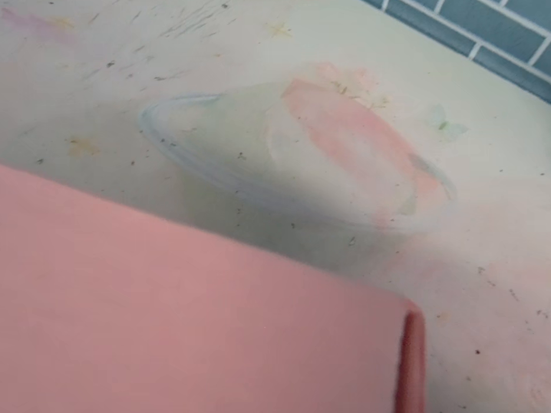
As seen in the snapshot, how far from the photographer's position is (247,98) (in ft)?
1.22

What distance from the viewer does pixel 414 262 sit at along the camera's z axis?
30.4 cm

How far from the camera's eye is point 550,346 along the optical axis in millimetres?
280

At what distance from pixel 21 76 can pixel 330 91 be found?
0.26m

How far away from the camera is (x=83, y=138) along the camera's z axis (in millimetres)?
332

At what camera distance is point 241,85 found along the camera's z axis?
0.38 meters

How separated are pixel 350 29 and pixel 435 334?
1.057ft

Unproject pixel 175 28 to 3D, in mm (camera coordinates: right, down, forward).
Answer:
(-95, -163, 408)

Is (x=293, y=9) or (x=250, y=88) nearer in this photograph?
(x=250, y=88)

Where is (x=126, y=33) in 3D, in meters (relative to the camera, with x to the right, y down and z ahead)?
(-0.136, -0.152, 0.397)

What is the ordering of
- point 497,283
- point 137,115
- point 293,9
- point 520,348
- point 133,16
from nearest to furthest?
point 520,348 → point 497,283 → point 137,115 → point 133,16 → point 293,9

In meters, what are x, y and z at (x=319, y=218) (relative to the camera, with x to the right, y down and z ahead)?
(0.037, 0.010, 0.316)

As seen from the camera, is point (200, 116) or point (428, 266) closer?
point (428, 266)

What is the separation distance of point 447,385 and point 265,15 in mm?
378

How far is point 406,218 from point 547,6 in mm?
283

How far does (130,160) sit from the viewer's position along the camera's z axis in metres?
0.33

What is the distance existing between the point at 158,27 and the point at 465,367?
39.0 centimetres

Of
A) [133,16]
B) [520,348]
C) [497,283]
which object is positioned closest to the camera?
[520,348]

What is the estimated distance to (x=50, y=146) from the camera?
325mm

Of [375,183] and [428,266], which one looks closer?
[428,266]

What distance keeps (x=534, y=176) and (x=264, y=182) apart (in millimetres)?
266

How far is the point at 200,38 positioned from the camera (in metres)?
0.41

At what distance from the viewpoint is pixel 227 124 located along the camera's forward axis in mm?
354
